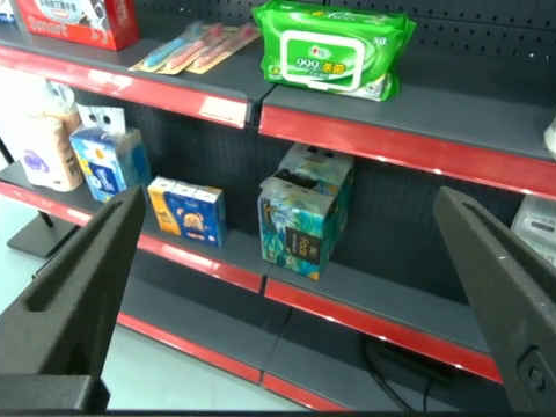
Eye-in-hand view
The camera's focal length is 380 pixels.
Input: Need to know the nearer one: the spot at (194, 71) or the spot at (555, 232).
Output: The spot at (194, 71)
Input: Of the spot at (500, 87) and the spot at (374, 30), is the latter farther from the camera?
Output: No
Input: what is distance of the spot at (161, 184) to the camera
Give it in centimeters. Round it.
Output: 80 cm
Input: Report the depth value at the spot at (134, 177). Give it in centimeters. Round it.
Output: 87 cm
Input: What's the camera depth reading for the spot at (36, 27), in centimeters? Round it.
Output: 71 cm
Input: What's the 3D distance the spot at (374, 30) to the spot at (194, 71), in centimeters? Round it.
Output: 28 cm
